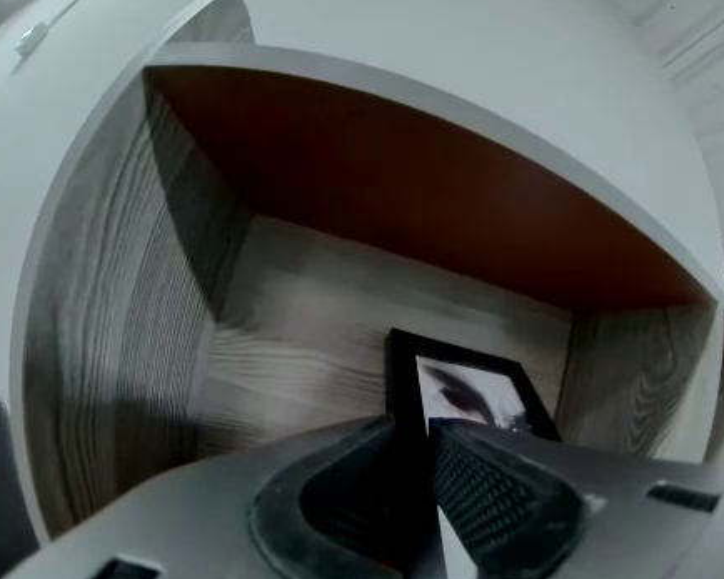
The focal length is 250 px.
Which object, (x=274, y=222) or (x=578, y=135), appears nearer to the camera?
(x=274, y=222)

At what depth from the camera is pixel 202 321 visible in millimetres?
157

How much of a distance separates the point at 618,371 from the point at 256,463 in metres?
0.235

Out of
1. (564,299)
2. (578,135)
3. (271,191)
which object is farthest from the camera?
(578,135)

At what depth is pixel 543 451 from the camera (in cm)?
5.3

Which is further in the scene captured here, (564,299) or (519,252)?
(564,299)

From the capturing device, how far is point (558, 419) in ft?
0.565

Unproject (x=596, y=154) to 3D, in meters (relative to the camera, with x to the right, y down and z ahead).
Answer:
(0.296, -0.183, 0.218)

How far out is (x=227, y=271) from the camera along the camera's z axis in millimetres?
174

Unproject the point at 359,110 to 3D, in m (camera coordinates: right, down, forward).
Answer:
(-0.002, -0.051, 0.064)

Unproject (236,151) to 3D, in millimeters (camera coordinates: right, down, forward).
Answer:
(-58, -62, 103)

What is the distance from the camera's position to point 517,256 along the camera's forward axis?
0.123 m

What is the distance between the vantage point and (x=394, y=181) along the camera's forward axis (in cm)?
9.5

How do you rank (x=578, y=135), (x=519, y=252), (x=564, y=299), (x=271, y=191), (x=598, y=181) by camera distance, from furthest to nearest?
(x=578, y=135), (x=564, y=299), (x=271, y=191), (x=519, y=252), (x=598, y=181)

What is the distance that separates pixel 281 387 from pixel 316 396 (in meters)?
0.026

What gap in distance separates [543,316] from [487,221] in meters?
0.149

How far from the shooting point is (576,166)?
2.27 inches

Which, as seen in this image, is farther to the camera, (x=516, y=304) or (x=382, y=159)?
(x=516, y=304)

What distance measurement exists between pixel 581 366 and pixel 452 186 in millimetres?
208

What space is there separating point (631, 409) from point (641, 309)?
76mm

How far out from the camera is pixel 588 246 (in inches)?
3.27

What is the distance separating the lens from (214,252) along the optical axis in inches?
5.96

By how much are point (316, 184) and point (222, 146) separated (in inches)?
1.84
